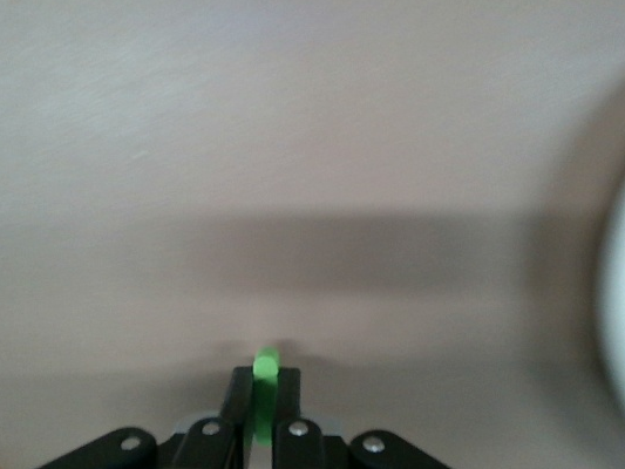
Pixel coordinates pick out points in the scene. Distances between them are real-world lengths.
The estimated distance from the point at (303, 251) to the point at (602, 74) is 12.9 cm.
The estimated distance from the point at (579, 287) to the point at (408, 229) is 7.3 cm.
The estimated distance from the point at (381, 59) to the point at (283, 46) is 3.6 cm.
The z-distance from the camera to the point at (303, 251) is 17.1 cm.
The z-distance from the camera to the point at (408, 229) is 17.3 cm.
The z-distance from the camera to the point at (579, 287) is 18.0 cm.
